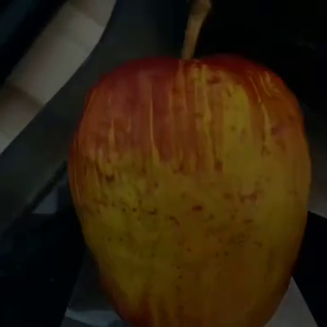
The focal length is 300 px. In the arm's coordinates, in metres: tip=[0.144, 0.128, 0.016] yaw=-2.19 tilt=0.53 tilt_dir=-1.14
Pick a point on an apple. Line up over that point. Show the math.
Apple: pixel (190, 185)
Spot straight below the gripper: (186, 217)
Offset right in the image ≈ -0.014 m
Offset up in the image ≈ 0.010 m
Image right, in the arm's axes = (cos(yaw), sin(yaw)) = (cos(-2.19), sin(-2.19)) = (-0.580, -0.814)
Image up, in the arm's axes = (-sin(yaw), cos(yaw)) = (0.814, -0.580)
Move = offset right × image right + offset up × image up = -0.014 × (-0.580, -0.814) + 0.010 × (0.814, -0.580) = (0.016, 0.006) m
New position = tip + move = (0.144, 0.128) + (0.016, 0.006) = (0.160, 0.134) m
Length of the move = √(0.016² + 0.006²) = 0.017 m
Already lined up (within 0.02 m)? 0.017 < 0.02, so yes
